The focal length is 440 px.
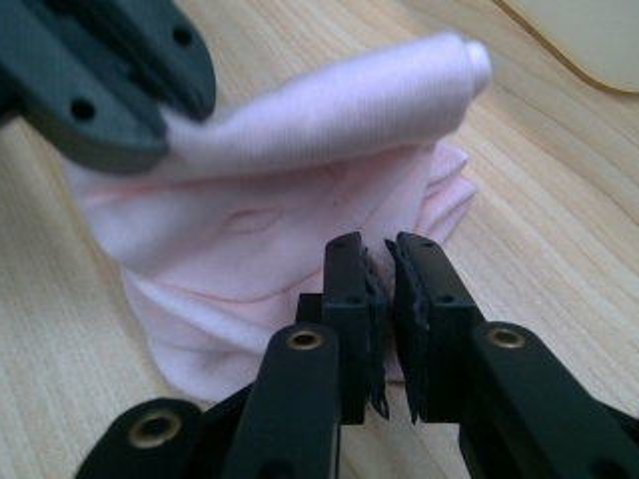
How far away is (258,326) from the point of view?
0.302 feet

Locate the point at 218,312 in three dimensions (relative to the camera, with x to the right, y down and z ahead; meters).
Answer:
(-0.021, 0.015, 0.092)

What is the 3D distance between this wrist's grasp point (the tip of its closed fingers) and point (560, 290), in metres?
0.06

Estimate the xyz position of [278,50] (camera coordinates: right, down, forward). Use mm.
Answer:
(-15, -71, 164)

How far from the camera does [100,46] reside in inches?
2.77

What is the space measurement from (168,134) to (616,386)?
123 mm

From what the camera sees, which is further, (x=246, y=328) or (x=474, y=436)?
(x=246, y=328)

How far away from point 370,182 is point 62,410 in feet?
0.29

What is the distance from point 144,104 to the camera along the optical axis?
2.73 inches

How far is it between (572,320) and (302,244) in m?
0.08

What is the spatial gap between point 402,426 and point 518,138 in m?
0.10

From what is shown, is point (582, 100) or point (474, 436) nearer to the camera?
point (474, 436)

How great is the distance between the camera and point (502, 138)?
0.15 meters

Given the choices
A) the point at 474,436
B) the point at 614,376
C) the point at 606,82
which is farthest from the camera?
the point at 606,82

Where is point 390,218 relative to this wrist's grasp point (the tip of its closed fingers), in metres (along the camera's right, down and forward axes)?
(0.002, -0.011, -0.013)

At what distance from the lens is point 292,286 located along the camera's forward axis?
3.78 inches

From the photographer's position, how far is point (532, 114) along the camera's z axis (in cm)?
15.5

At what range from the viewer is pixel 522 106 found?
15.6 centimetres

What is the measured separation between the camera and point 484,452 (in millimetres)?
61

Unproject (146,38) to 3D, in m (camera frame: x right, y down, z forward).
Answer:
(-0.026, -0.030, 0.066)

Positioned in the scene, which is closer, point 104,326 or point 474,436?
point 474,436

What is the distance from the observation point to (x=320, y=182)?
9.5 centimetres

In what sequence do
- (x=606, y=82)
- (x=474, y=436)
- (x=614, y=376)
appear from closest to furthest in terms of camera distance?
(x=474, y=436)
(x=614, y=376)
(x=606, y=82)

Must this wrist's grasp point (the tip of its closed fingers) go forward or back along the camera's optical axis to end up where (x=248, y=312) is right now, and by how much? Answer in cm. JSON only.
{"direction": "back", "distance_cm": 1.8}

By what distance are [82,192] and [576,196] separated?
0.462 feet

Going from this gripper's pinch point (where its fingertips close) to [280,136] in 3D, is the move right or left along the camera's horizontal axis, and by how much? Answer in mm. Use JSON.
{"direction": "left", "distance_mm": 21}

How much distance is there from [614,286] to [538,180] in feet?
0.13
